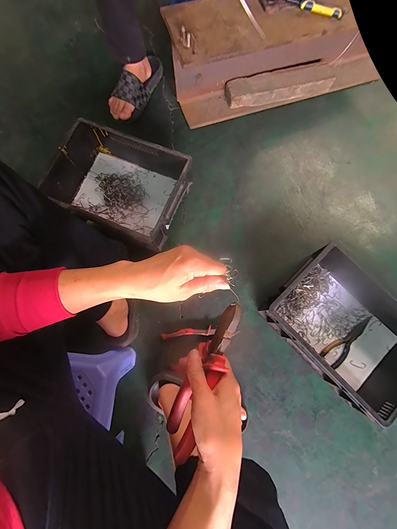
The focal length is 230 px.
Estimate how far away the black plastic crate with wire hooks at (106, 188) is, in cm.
63.6
